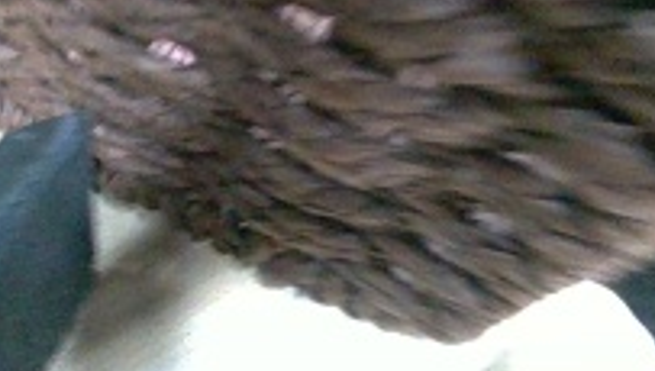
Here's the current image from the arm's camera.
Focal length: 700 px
Question: Report the depth value at the spot at (592, 340). Round it.
Answer: The camera's distance to the spot at (592, 340) comes out to 5 inches.

Question: how far the spot at (101, 224) from the spot at (517, 359)
Round it.
Answer: Straight-line distance, the spot at (101, 224) to the spot at (517, 359): 3 inches.

Question: How far away from the viewer does the spot at (517, 359) sit? Round it.
Answer: The depth of the spot at (517, 359) is 5 inches.

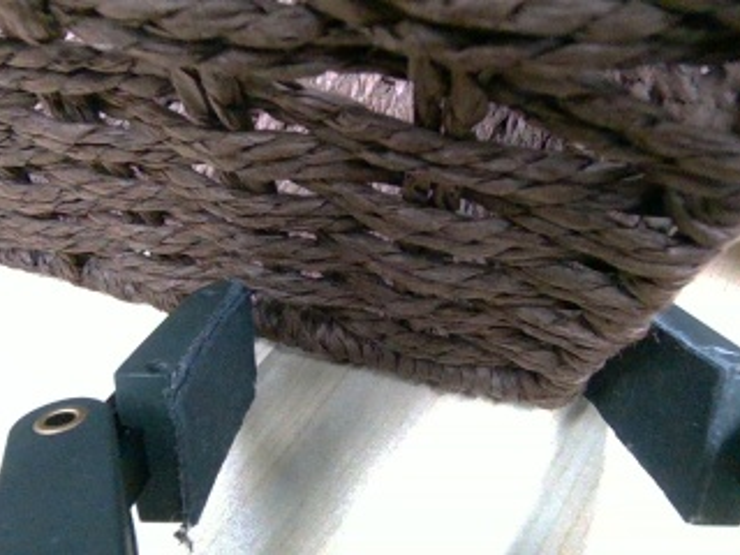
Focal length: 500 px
Question: Report the depth value at the spot at (343, 139). Round it.
Answer: The camera's distance to the spot at (343, 139) comes out to 3 inches.

Question: how far the spot at (641, 422) from the spot at (58, 373)
Round it.
Answer: Straight-line distance, the spot at (641, 422) to the spot at (58, 373): 5 inches.

Question: How far away from the viewer does the spot at (389, 364) sit? Round it.
Answer: The depth of the spot at (389, 364) is 4 inches.

